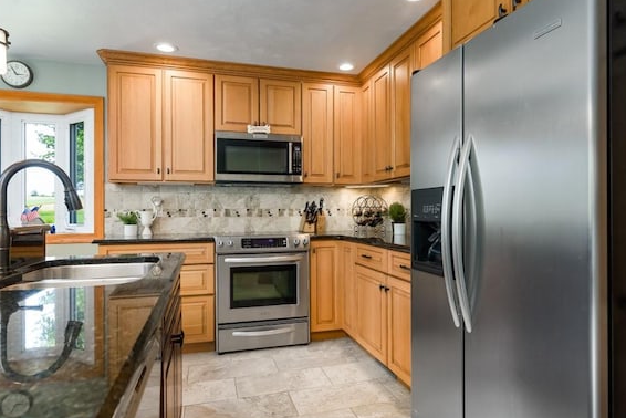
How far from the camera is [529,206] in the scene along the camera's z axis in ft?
3.83

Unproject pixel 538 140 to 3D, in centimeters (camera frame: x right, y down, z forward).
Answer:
(67, -20, 114)

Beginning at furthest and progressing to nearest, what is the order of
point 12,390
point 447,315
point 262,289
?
point 262,289
point 447,315
point 12,390

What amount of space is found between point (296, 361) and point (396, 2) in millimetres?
2597

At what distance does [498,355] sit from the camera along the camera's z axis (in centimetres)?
130

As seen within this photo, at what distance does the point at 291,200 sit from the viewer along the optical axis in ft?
12.9

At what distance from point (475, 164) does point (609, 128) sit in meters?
0.45

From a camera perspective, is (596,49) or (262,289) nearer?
(596,49)

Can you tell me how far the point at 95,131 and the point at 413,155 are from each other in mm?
2972

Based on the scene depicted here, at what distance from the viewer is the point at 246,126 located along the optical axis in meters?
3.50

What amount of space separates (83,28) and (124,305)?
266 centimetres

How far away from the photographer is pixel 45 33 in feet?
9.47

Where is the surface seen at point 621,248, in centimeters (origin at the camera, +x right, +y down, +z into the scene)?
(80, 10, 99)

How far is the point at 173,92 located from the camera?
10.9ft

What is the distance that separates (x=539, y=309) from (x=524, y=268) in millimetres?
125

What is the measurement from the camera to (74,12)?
8.40ft

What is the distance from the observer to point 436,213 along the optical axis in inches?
65.5

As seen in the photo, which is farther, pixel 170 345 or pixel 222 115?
pixel 222 115

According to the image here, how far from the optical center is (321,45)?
10.0 ft

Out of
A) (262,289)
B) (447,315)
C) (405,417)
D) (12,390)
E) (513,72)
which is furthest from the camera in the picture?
(262,289)

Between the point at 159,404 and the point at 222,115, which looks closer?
the point at 159,404

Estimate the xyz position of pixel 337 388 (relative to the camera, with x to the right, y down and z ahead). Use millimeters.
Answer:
(161, 1154, 2480)

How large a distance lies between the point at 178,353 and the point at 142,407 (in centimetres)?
88
